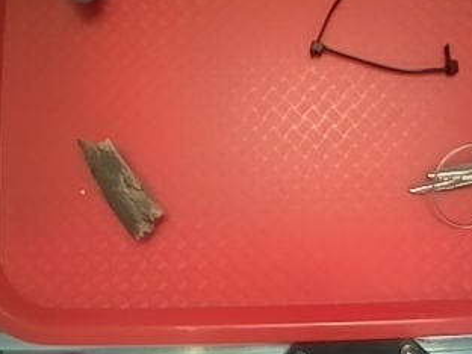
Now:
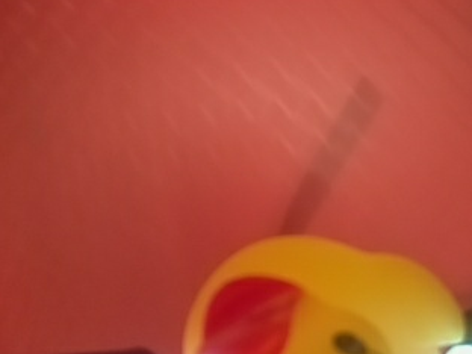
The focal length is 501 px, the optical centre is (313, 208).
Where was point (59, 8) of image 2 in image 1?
out of view
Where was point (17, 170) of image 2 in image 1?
out of view
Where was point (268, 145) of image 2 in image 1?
out of view
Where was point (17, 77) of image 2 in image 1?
out of view
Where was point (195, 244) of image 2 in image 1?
[280, 23]
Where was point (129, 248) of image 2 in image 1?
[246, 23]
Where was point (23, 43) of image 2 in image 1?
out of view
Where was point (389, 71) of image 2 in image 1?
out of view
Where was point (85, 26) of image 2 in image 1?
out of view
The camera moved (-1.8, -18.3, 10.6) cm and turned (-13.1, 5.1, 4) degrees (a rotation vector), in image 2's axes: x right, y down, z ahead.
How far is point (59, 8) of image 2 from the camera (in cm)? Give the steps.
In image 1: out of view, so can't triangulate
Depth ≈ 14.0 cm
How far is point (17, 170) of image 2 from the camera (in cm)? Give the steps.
In image 1: out of view, so can't triangulate
Depth ≈ 14.6 cm
